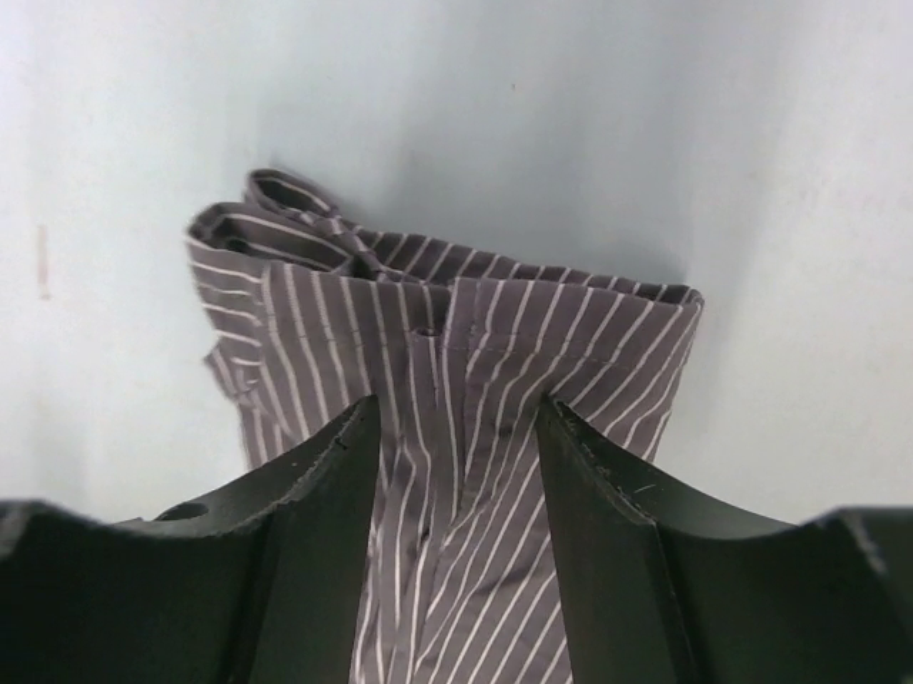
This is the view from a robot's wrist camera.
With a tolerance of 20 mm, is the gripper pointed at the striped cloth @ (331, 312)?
No
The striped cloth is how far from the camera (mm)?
140
